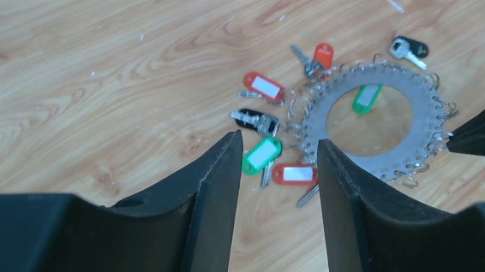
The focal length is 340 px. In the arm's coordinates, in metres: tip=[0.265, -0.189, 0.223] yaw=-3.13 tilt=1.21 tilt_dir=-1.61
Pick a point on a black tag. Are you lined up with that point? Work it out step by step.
Black tag: at (420, 50)
Where the gripper would land, going straight down: (252, 184)
Gap right in the picture ≈ 0.205 m
Gap up in the picture ≈ 0.173 m
Picture right, in the arm's axes = (cos(yaw), sin(yaw)) = (cos(-3.13), sin(-3.13)) = (-1.000, -0.012)
Picture up, in the arm's axes = (-sin(yaw), cos(yaw)) = (0.012, -1.000)
Move = gap right × picture right + gap up × picture up = 0.205 × (-1.000, -0.012) + 0.173 × (0.012, -1.000) = (-0.203, -0.175) m
Goal = tip + move = (0.265, -0.189) + (-0.203, -0.175) = (0.062, -0.364) m
Length of the move = √((-0.203)² + (-0.175)²) = 0.268 m
Lined up (within 0.02 m)? 0.268 ≥ 0.02, so no
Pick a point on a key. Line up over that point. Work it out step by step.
Key: at (267, 150)
Where the gripper would land, going straight down: (252, 184)
Gap right in the picture ≈ 0.013 m
Gap up in the picture ≈ 0.035 m
Picture right, in the arm's axes = (cos(yaw), sin(yaw)) = (cos(-3.13), sin(-3.13)) = (-1.000, -0.012)
Picture up, in the arm's axes = (-sin(yaw), cos(yaw)) = (0.012, -1.000)
Move = gap right × picture right + gap up × picture up = 0.013 × (-1.000, -0.012) + 0.035 × (0.012, -1.000) = (-0.013, -0.035) m
Goal = tip + move = (0.265, -0.189) + (-0.013, -0.035) = (0.252, -0.224) m
Length of the move = √((-0.013)² + (-0.035)²) = 0.037 m
Lined up before the move (within 0.02 m)? 0.037 ≥ 0.02, so no
